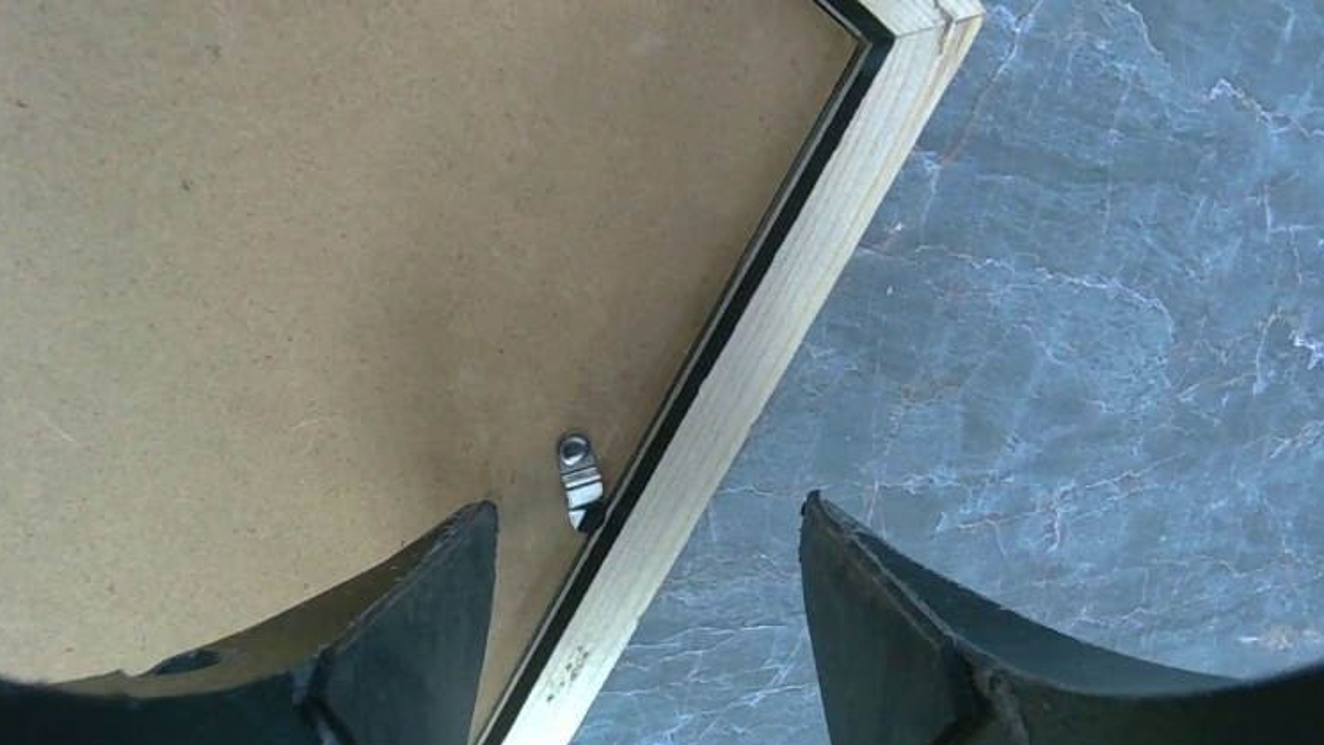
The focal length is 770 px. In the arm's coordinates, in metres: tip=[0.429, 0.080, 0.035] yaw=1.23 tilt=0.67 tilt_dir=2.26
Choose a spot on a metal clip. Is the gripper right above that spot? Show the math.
Metal clip: at (573, 452)
Going straight down, the gripper lands at: (639, 507)
Offset right in the image ≈ -0.011 m
Offset up in the image ≈ 0.009 m
Image right, in the arm's axes = (cos(yaw), sin(yaw)) = (cos(1.23), sin(1.23)) = (0.334, 0.942)
Image up, in the arm's axes = (-sin(yaw), cos(yaw)) = (-0.942, 0.334)
Move = offset right × image right + offset up × image up = -0.011 × (0.334, 0.942) + 0.009 × (-0.942, 0.334) = (-0.012, -0.007) m
Goal = tip + move = (0.429, 0.080) + (-0.012, -0.007) = (0.417, 0.073) m
Length of the move = √((-0.012)² + (-0.007)²) = 0.014 m
Lined up (within 0.02 m)? 0.014 < 0.02, so yes
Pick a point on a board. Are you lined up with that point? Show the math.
Board: at (327, 240)
Going straight down, the gripper lands at: (639, 507)
Offset right in the image ≈ -0.052 m
Offset up in the image ≈ 0.053 m
Image right, in the arm's axes = (cos(yaw), sin(yaw)) = (cos(1.23), sin(1.23)) = (0.334, 0.942)
Image up, in the arm's axes = (-sin(yaw), cos(yaw)) = (-0.942, 0.334)
Move = offset right × image right + offset up × image up = -0.052 × (0.334, 0.942) + 0.053 × (-0.942, 0.334) = (-0.067, -0.031) m
Goal = tip + move = (0.429, 0.080) + (-0.067, -0.031) = (0.362, 0.049) m
Length of the move = √((-0.067)² + (-0.031)²) = 0.074 m
Lined up (within 0.02 m)? 0.074 ≥ 0.02, so no
